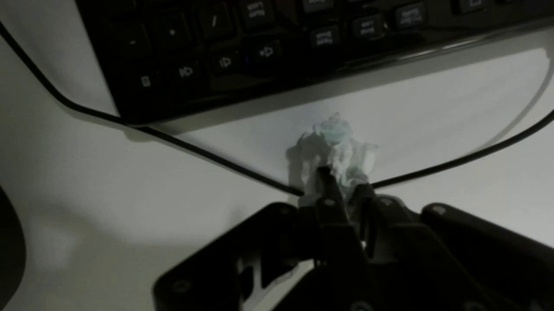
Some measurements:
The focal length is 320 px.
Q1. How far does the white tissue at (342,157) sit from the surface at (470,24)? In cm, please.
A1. ~8 centimeters

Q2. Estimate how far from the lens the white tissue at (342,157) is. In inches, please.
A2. It's roughly 6 inches from the lens.

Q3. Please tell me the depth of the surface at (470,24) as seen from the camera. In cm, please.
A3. It's about 14 centimeters away.

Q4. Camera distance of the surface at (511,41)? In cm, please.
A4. Around 16 centimeters.

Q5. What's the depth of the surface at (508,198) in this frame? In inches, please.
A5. 8 inches, roughly.

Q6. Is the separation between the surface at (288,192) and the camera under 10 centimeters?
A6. No.

